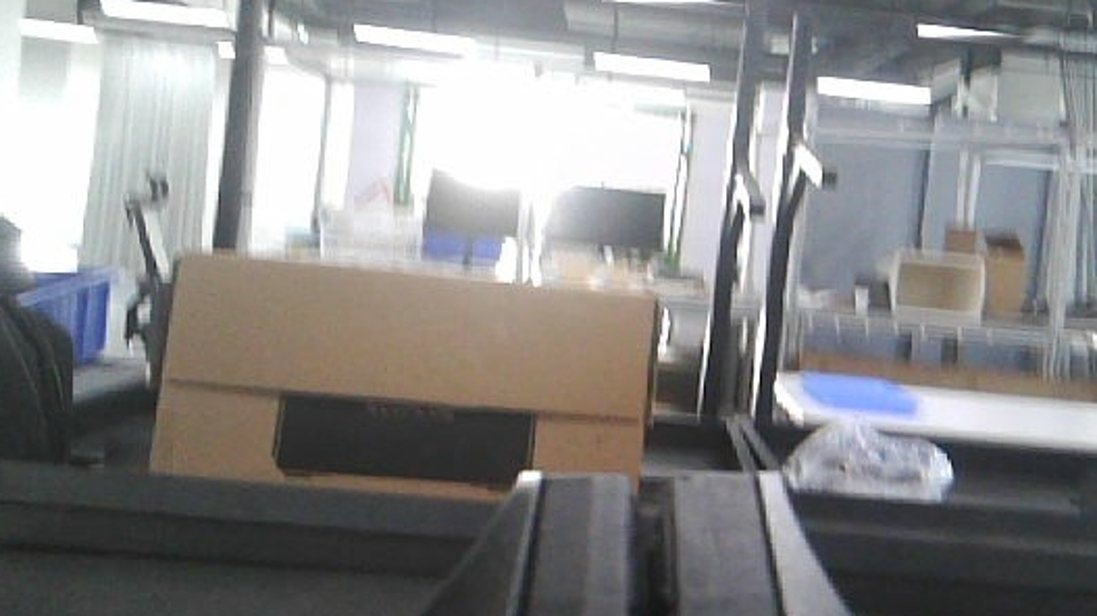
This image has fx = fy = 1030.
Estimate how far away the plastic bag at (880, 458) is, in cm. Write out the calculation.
Physical span ~ 26.3 cm
Edge pixels: (794, 452), (950, 464)
Span in pixels = sqrt((950 - 794)**2 + (464 - 452)**2) = 156 px
Depth = focal length * physical span / span in pixels = 1030 * 26.3 / 156 = 173.6 cm
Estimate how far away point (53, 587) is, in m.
0.904
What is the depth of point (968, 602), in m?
1.017
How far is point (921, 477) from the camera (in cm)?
169.9
